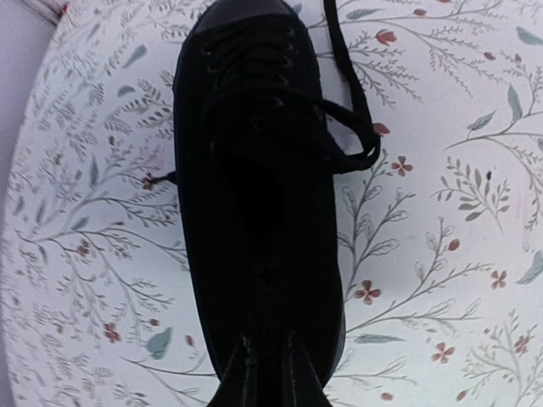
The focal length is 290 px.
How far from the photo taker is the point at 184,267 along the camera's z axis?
0.604ft

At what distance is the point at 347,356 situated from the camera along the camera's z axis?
0.15 m

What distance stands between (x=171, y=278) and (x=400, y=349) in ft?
0.50

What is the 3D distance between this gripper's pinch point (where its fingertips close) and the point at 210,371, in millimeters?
104

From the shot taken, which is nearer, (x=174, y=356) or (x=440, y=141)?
(x=440, y=141)

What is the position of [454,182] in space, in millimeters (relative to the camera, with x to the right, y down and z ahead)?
(109, -10, 147)

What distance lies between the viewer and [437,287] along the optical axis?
14.1cm

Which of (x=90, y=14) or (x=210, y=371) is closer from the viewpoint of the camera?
(x=210, y=371)

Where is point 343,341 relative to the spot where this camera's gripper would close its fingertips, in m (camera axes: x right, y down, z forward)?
(0.042, 0.030, 0.056)

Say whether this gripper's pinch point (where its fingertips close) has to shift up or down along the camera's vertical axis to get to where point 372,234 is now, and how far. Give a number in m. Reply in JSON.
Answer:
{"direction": "up", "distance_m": 0.032}

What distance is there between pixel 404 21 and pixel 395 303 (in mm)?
194

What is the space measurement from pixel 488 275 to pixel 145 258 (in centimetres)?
22.7

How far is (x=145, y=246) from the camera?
0.641 ft

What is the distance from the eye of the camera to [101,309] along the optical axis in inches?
7.84

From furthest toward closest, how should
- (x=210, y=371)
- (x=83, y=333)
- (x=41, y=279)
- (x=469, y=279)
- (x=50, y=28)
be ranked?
(x=50, y=28), (x=41, y=279), (x=83, y=333), (x=210, y=371), (x=469, y=279)

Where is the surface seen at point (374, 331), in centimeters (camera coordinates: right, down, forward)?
(6.0, 7.5, 14.7)

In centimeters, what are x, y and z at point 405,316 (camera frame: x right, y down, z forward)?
(7.7, 6.7, 14.3)

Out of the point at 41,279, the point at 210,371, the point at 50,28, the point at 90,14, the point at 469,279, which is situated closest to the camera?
the point at 469,279

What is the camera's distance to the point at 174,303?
0.18 m

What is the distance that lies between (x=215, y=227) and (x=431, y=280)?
0.12 m

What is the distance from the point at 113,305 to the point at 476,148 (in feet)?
0.92

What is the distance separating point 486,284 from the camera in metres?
0.13

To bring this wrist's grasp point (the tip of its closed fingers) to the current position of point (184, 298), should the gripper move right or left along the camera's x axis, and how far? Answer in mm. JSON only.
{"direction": "left", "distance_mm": 57}

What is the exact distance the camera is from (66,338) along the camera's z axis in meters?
0.21

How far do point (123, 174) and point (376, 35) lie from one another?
0.721 feet

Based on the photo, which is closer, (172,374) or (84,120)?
(172,374)

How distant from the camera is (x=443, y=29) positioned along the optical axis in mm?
161
